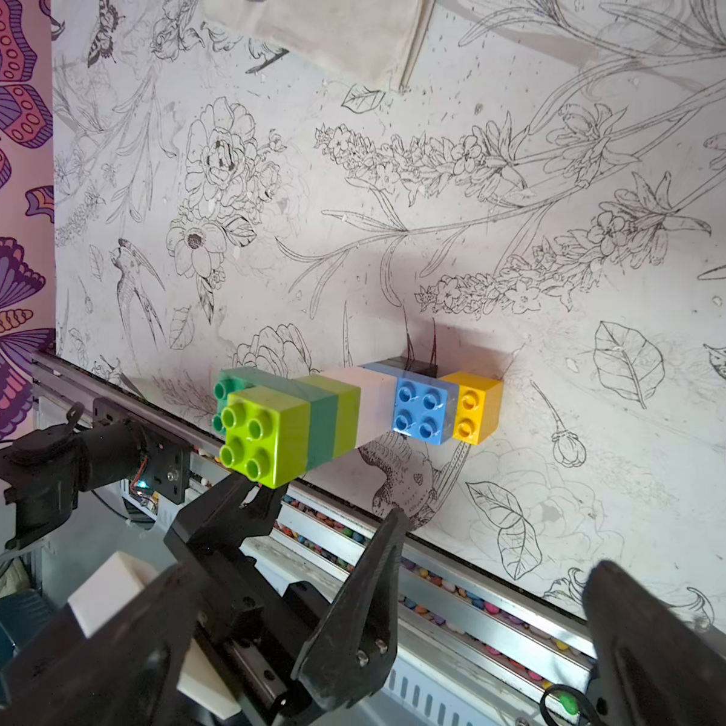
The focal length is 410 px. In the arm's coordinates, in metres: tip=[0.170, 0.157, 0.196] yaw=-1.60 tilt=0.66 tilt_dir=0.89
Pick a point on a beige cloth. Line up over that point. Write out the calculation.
Beige cloth: at (360, 39)
Spot straight below the gripper: (552, 421)
Gap right in the picture: about -0.137 m
Gap up in the picture: about 0.249 m
Picture right, in the arm's axes = (cos(yaw), sin(yaw)) = (cos(-1.60), sin(-1.60)) = (-0.029, -1.000)
Picture up, in the arm's axes = (-sin(yaw), cos(yaw)) = (1.000, -0.029)
Move = gap right * picture right + gap up * picture up = -0.137 * (-0.029, -1.000) + 0.249 * (1.000, -0.029) = (0.253, 0.130) m
Target = tip + move = (0.170, 0.157) + (0.253, 0.130) = (0.423, 0.287) m
Length of the move = sqrt(0.253^2 + 0.130^2) = 0.284 m
Lined up to begin with (within 0.02 m)? 0.284 >= 0.02, so no
